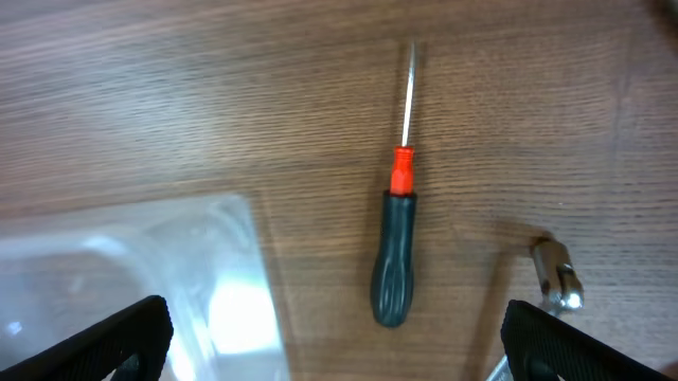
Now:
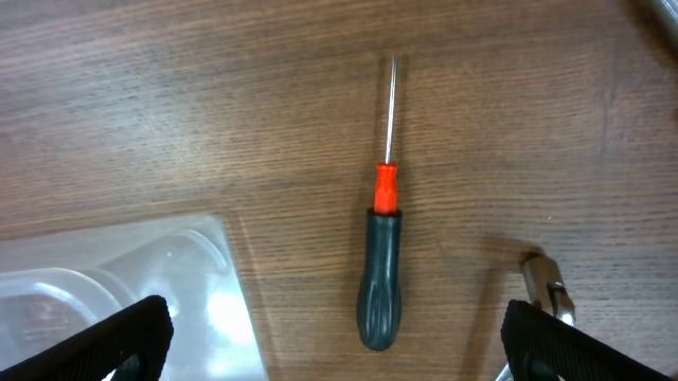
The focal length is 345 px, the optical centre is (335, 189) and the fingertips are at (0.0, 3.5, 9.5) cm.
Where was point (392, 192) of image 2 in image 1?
[408, 174]
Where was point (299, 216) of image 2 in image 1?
[317, 197]
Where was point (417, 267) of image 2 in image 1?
[430, 249]
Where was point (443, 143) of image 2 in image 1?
[458, 128]
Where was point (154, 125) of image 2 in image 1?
[180, 107]
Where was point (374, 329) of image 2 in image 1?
[387, 308]
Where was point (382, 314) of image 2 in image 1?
[395, 294]
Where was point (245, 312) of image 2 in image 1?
[265, 289]
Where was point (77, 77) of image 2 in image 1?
[109, 60]
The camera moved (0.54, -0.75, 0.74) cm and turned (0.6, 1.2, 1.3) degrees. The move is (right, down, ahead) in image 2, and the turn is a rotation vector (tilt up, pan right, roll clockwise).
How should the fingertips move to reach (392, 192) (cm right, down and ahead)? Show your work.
In image 1: (408, 174)
Lens distortion: small
Corrected for the turn = (408, 174) rotated by (-0.6, -1.2, -1.3) degrees = (400, 176)
Parallax in y = 176 - 192 = -16 px
Pixels from centre = 176 - 189 = -13 px
Depth = (focal length * move down - pixels from centre * move ahead) / parallax = (345 * (-0.75) - (-13) * 0.74) / (-16) = (-258.75 - (-9.62)) / (-16) = -249.13 / (-16) = 15.6 cm
Right of the camera = (x - centre x) * depth / focal length = (392 - 335) * 15.6 / 345 = 2.6 cm
Down from the camera = (y - centre y) * depth / focal length = (192 - 189) * 15.6 / 345 = 0.1 cm
Offset = (right, down, depth) - fingertips = (2.6, 0.1, 15.6) - (0.0, 3.5, 9.5) = (2.6, -3.4, 6.1) cm
Between the fingers? no
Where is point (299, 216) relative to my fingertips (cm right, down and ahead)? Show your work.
In image 1: (317, 197)
Lens distortion: small
Corrected for the turn = (317, 197) rotated by (-0.6, -1.2, -1.3) degrees = (310, 201)
Parallax in y = 201 - 216 = -15 px
Pixels from centre = 201 - 189 = 12 px
Depth = (focal length * move down - pixels from centre * move ahead) / parallax = (345 * (-0.75) - 12 * 0.74) / (-15) = (-258.75 - 8.88) / (-15) = -267.63 / (-15) = 17.8 cm
Right of the camera = (x - centre x) * depth / focal length = (299 - 335) * 17.8 / 345 = -1.9 cm
Down from the camera = (y - centre y) * depth / focal length = (216 - 189) * 17.8 / 345 = 1.4 cm
Offset = (right, down, depth) - fingertips = (-1.9, 1.4, 17.8) - (0.0, 3.5, 9.5) = (-1.9, -2.1, 8.3) cm
Between the fingers? no
